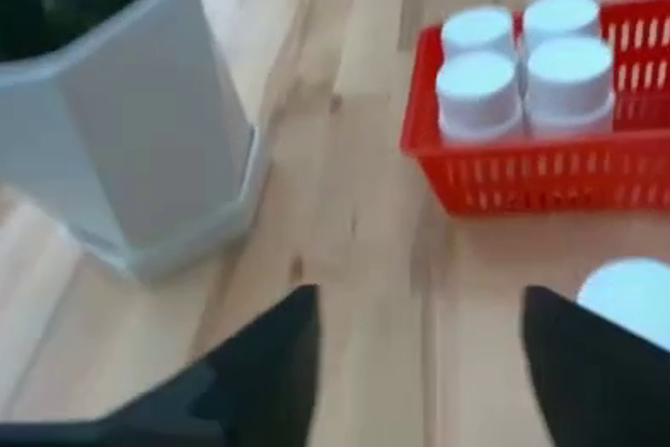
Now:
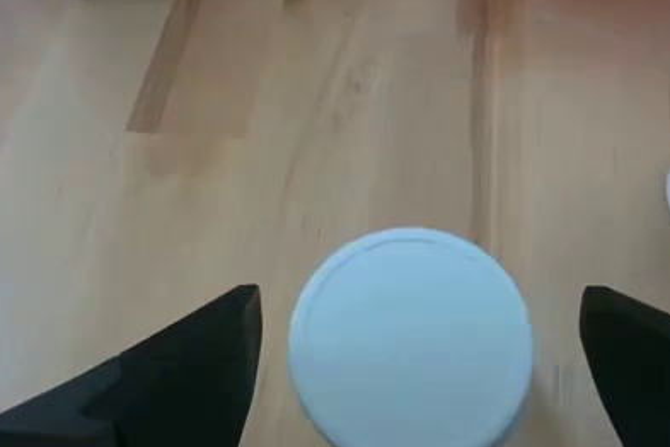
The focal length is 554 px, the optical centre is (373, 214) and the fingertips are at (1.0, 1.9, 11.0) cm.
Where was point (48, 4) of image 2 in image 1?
[128, 293]
